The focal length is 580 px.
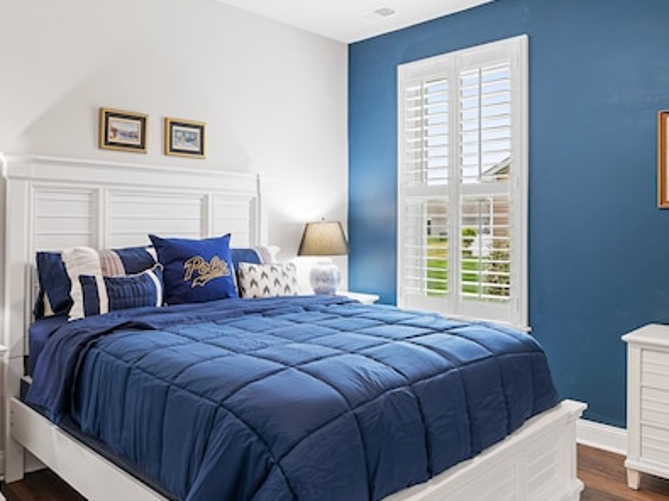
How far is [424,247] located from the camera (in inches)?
174

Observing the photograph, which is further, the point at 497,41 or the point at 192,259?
the point at 497,41

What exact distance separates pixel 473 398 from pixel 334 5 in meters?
3.03

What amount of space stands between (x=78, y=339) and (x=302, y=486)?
1402mm

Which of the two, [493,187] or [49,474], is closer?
[49,474]

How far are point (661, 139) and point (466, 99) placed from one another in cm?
134

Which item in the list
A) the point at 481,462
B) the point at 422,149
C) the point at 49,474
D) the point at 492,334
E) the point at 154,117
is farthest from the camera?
the point at 422,149

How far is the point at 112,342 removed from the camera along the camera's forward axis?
7.79 ft

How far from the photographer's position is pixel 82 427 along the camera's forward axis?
2.36 meters

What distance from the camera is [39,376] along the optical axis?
2.67 m

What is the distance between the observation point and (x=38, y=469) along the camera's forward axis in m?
3.13

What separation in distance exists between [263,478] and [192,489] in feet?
0.73

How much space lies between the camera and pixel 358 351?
215cm

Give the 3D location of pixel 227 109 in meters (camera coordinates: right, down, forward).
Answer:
(-0.76, -1.01, 4.09)

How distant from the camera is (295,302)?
3.23 meters

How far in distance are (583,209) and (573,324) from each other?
71 centimetres

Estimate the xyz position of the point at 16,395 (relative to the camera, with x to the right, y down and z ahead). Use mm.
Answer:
(-1636, 741, 3039)

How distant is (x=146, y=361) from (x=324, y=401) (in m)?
0.78

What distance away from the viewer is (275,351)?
213 cm

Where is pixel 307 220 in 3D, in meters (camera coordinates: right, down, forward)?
(-0.22, -0.24, 4.67)

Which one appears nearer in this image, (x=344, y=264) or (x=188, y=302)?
(x=188, y=302)

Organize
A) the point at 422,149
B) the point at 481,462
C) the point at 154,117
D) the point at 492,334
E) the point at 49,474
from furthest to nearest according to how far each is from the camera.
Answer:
the point at 422,149
the point at 154,117
the point at 49,474
the point at 492,334
the point at 481,462

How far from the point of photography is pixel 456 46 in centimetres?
413
